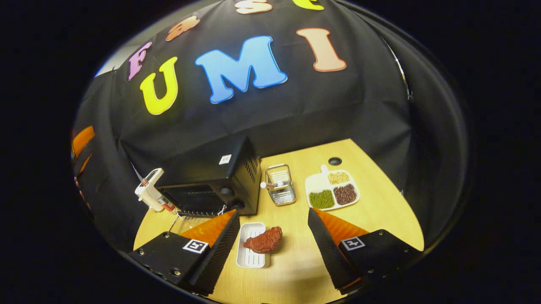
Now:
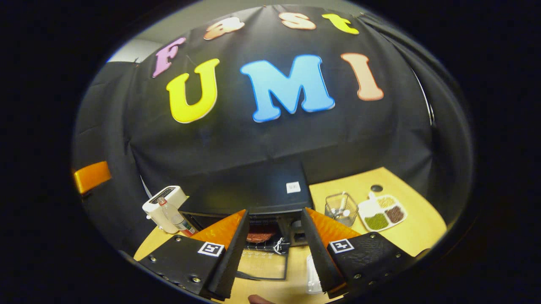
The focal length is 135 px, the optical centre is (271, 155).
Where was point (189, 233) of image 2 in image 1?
[168, 208]
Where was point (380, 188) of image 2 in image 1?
[339, 162]
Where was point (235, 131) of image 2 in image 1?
[197, 114]
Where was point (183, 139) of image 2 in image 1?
[160, 128]
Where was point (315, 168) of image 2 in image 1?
[272, 140]
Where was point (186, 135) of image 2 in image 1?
[160, 124]
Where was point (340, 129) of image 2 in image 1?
[294, 102]
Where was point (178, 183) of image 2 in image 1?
[161, 165]
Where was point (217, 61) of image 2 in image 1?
[175, 58]
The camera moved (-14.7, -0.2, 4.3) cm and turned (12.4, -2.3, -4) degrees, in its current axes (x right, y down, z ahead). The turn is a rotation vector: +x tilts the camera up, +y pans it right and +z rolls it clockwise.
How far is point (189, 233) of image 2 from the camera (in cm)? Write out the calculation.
In image 1: (168, 208)
Lens distortion: too large to triangulate
Depth by eye ≈ 30.3 cm
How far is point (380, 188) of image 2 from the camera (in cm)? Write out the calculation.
In image 1: (339, 162)
Lens distortion: too large to triangulate
Depth by eye ≈ 37.2 cm
